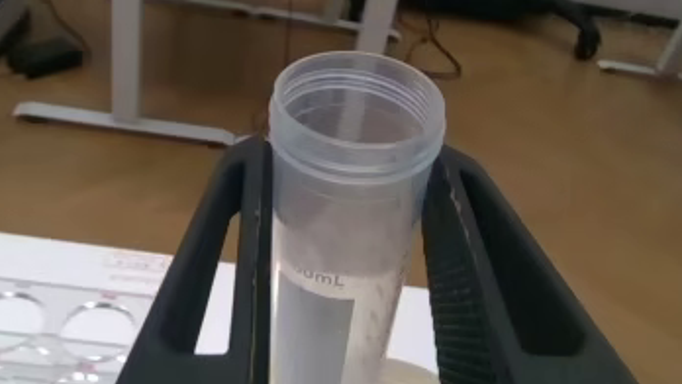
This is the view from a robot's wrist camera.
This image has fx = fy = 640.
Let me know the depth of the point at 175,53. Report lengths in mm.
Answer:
2126 mm or so.
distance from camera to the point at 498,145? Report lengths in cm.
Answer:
It's roughly 206.4 cm from the lens.
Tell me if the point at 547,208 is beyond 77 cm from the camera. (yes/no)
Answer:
yes
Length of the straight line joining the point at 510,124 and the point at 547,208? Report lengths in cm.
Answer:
Best guess: 45.8 cm.
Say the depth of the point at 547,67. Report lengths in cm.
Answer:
That's 267.0 cm.
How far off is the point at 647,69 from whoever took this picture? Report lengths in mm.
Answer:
That's 2806 mm.
